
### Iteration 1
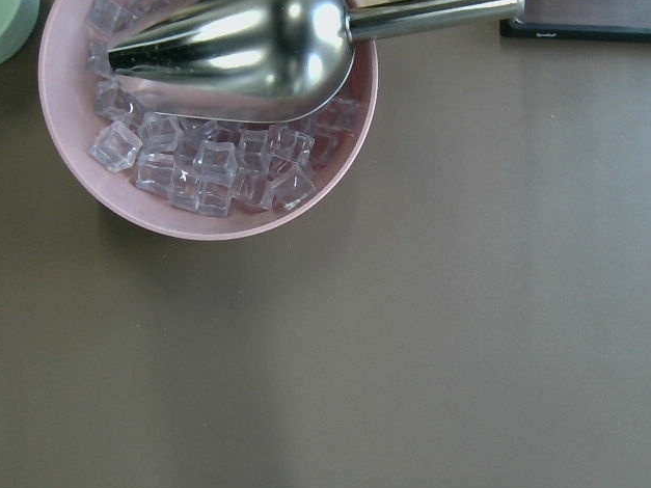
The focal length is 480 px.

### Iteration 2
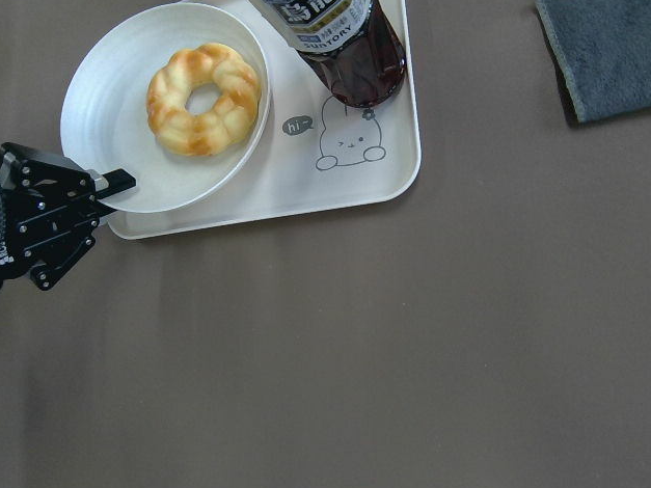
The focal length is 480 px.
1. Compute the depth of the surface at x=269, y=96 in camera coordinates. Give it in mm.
approximately 395 mm
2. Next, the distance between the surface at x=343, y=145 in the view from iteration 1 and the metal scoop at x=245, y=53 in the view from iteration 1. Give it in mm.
approximately 84 mm
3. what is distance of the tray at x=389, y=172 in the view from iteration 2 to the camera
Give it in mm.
approximately 376 mm
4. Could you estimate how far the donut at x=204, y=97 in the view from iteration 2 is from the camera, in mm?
approximately 433 mm
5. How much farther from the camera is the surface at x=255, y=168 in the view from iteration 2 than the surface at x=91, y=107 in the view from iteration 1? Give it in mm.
99 mm
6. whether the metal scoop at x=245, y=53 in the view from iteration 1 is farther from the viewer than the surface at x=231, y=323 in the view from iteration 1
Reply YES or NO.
NO
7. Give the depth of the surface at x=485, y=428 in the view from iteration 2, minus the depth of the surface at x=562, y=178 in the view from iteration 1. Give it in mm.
-51 mm
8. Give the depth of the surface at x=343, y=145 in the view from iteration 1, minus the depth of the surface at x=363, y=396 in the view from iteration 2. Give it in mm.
-53 mm
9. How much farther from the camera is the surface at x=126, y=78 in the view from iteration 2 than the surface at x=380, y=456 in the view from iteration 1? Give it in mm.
73 mm
